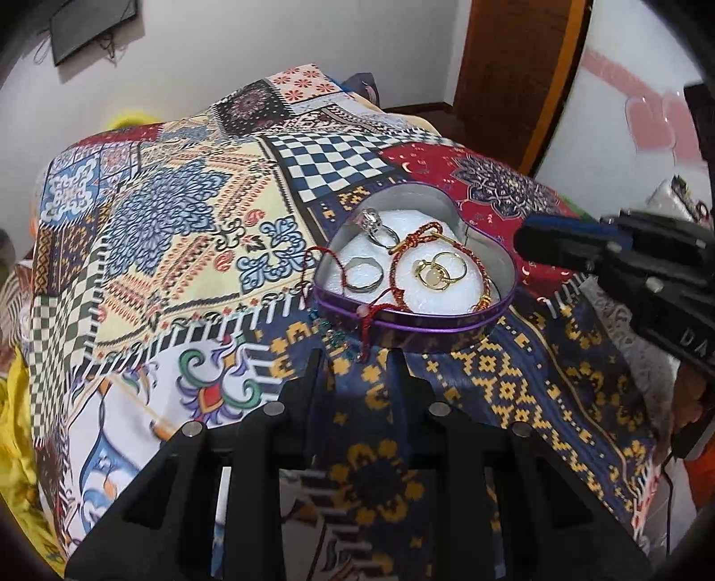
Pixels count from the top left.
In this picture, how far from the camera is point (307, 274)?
167 millimeters

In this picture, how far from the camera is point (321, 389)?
97 millimeters

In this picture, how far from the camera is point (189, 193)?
184 millimeters

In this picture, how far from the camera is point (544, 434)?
103 millimeters

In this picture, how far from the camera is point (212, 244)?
168 millimeters

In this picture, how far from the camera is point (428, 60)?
1329 millimeters

